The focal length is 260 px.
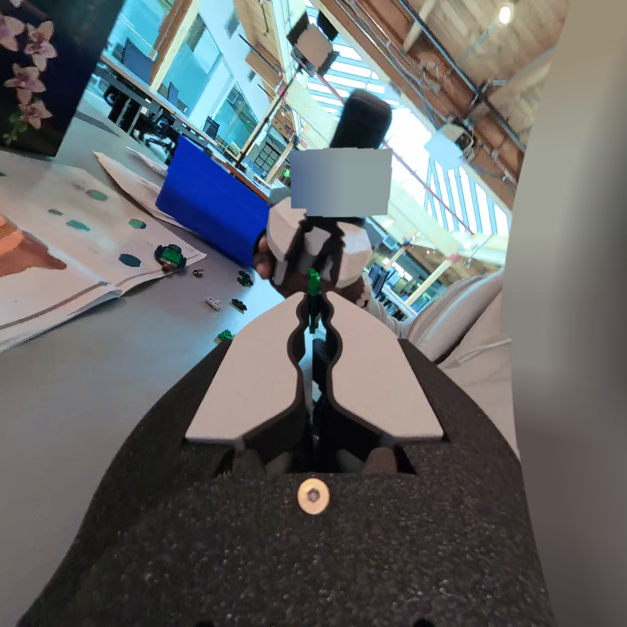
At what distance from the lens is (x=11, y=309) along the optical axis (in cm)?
13.6

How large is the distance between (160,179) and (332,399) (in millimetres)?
653

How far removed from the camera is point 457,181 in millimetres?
4781

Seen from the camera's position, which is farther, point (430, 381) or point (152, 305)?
point (152, 305)

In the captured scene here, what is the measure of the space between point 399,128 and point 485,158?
1589 millimetres

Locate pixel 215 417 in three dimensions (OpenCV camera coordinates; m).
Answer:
(-0.026, 0.027, 0.068)

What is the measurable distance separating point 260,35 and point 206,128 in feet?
6.81

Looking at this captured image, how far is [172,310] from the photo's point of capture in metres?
0.23

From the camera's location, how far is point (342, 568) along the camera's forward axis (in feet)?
0.14

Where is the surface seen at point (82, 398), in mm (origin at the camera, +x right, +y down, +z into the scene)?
(-112, 41, 127)

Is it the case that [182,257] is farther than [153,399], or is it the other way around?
[182,257]

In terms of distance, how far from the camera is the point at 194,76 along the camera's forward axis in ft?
15.56

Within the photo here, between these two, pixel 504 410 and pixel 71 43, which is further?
pixel 71 43

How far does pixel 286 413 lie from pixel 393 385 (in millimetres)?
32

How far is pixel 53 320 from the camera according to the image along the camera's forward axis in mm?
147

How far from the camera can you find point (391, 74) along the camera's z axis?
133.93 inches

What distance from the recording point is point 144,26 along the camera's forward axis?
3609mm

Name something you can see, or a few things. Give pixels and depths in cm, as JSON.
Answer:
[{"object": "table", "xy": [102, 356], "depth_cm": 15.2}, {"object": "dark flower-printed box", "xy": [27, 68], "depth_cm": 22.5}, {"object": "blue bin", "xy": [210, 200], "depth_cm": 39.0}]
